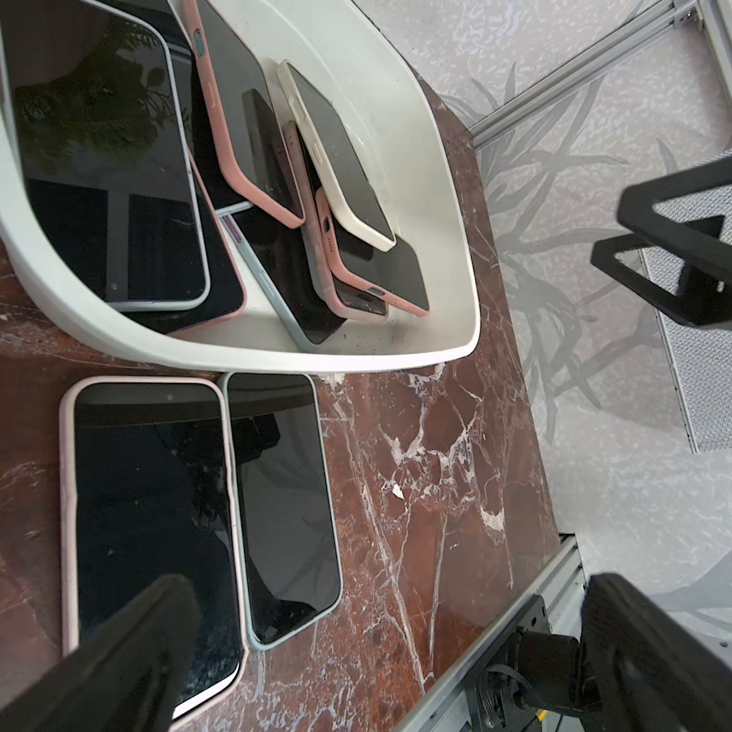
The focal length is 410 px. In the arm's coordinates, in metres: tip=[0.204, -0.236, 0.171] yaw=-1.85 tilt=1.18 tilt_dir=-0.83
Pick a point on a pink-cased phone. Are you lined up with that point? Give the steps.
Pink-cased phone: pixel (193, 24)
Spot straight below the gripper: (118, 584)
Gap right in the image ≈ -0.044 m, after correcting for the viewing angle (in raw pixels, the point is right of the landing spot)
Gap up in the image ≈ 0.301 m
Image right, in the arm's axes = (cos(yaw), sin(yaw)) = (cos(-1.85), sin(-1.85)) = (-0.276, -0.961)
Image up, in the arm's axes = (-sin(yaw), cos(yaw)) = (0.961, -0.276)
Move = gap right · image right + gap up · image up = -0.044 · (-0.276, -0.961) + 0.301 · (0.961, -0.276) = (0.301, -0.041) m
Goal = tip + move = (0.204, -0.236) + (0.301, -0.041) = (0.505, -0.277) m
Distance to move = √(0.301² + (-0.041)²) = 0.304 m
Lined up (within 0.02 m)? 0.304 ≥ 0.02, so no
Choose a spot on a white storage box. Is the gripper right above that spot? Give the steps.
White storage box: pixel (319, 34)
Spot straight below the gripper: (118, 584)
Gap right in the image ≈ 0.038 m
Gap up in the image ≈ 0.386 m
Image right, in the arm's axes = (cos(yaw), sin(yaw)) = (cos(-1.85), sin(-1.85)) = (-0.276, -0.961)
Image up, in the arm's axes = (-sin(yaw), cos(yaw)) = (0.961, -0.276)
Move = gap right · image right + gap up · image up = 0.038 · (-0.276, -0.961) + 0.386 · (0.961, -0.276) = (0.360, -0.143) m
Goal = tip + move = (0.204, -0.236) + (0.360, -0.143) = (0.564, -0.379) m
Distance to move = √(0.360² + (-0.143)²) = 0.387 m
Lined up (within 0.02 m)? 0.387 ≥ 0.02, so no
